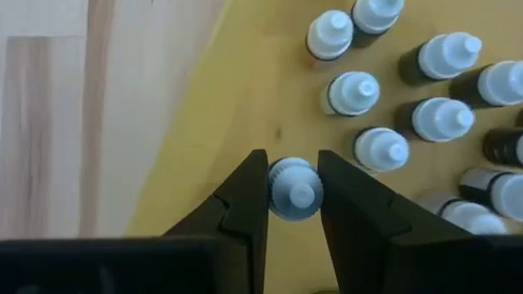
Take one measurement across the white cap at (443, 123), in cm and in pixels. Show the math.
Physical size ≈ 1.7 cm
Opposite edges: (443, 97), (443, 141)
Size in the image = 141 − 97 = 44 px
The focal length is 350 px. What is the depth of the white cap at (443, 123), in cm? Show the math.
Distance from the camera = focal length × physical size / size in the image = 350 × 1.7 / 44 = 13.5 cm
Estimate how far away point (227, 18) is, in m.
0.178
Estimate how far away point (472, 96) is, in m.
0.153
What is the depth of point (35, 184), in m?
0.175
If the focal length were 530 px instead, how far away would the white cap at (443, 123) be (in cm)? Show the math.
Distance from the camera = focal length × physical size / size in the image = 530 × 1.7 / 44 = 20.5 cm
